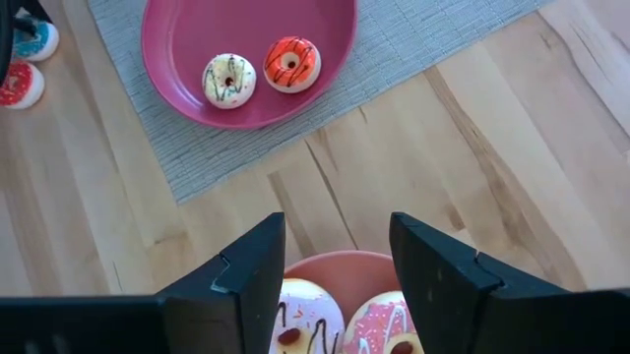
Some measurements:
Would moving the gripper leftward in the image take it from the pink iced donut at <388, 329> toward the white donut at <229, 80>?
[A] yes
[B] no
Answer:
[A] yes
If a scanner bar swept this photo starting at its right side, which would it pass over later, the white donut at <229, 80> or the pink iced donut at <388, 329>?
[A] the white donut
[B] the pink iced donut
Answer:
[A] the white donut
